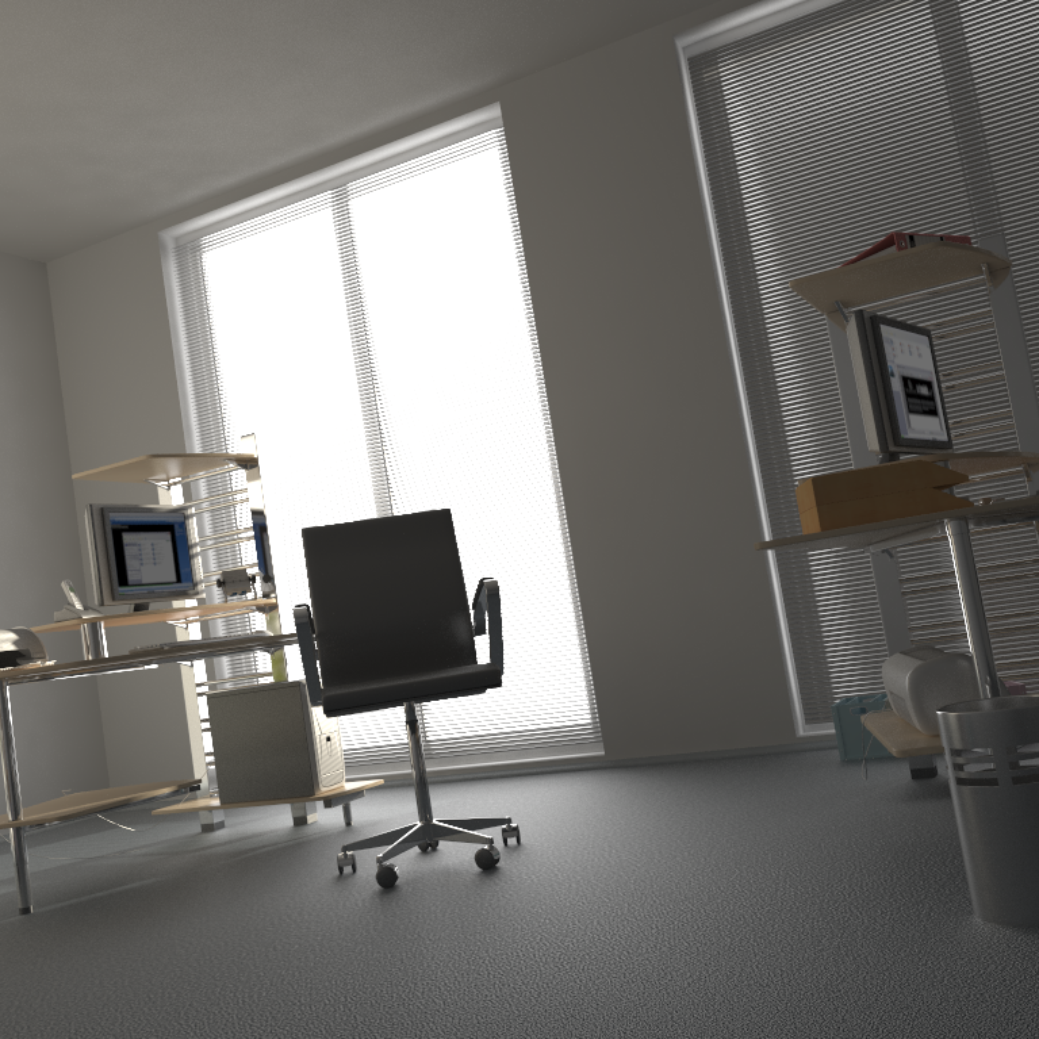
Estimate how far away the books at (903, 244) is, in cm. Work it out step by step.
Edge pixels: (842, 263), (972, 242)
Physical span ≈ 38.1 cm
Span in pixels = √((972 − 842)² + (263 − 242)²) = 132 px
Focal length ≈ 1200 px
Distance from the camera = focal length × physical span ÷ span in pixels = 1200 × 38.1 ÷ 132 = 346.4 cm
